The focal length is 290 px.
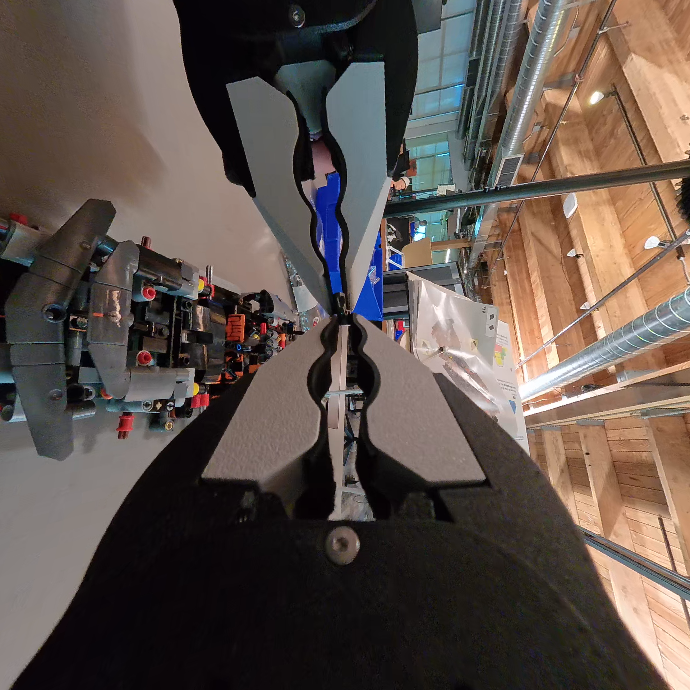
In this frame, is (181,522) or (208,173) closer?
(181,522)

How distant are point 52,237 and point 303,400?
12.8 cm

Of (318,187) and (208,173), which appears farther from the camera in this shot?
(318,187)

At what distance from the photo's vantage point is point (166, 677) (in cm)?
3.7

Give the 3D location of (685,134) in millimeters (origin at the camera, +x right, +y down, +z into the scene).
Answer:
(2729, -1691, 2322)

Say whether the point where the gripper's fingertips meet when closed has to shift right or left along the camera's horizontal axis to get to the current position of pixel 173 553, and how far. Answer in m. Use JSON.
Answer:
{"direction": "left", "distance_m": 0.029}

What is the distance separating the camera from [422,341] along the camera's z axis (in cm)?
44.4

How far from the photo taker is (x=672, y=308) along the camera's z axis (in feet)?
6.290

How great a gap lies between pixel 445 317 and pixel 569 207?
180.81 inches

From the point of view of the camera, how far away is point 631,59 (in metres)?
2.710

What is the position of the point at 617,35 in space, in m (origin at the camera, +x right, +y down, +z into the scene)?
(2.703, -3.073, 2.870)

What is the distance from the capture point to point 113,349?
11.8 centimetres

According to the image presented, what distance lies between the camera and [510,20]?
438.7 centimetres

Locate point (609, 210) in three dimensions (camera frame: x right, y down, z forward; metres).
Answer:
(3.244, -1.652, 3.553)

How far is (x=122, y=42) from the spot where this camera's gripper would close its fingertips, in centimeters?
22.5

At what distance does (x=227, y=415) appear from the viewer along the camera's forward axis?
0.257 ft

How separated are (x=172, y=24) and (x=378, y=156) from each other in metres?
0.240

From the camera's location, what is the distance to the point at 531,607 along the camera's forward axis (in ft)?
0.140

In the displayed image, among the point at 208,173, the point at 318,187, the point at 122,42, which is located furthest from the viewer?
the point at 318,187

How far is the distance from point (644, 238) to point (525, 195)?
3467 mm

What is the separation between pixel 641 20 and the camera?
279.5 centimetres

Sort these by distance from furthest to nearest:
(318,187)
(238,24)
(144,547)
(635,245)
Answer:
(635,245)
(318,187)
(238,24)
(144,547)

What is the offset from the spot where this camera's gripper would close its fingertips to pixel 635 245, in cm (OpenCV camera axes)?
(326.4, -109.9, 310.4)

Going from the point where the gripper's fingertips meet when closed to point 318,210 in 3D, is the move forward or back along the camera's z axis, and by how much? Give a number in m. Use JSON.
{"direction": "forward", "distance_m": 0.392}

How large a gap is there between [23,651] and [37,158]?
0.730ft

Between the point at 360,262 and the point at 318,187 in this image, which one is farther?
the point at 318,187

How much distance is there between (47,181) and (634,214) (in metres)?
4.822
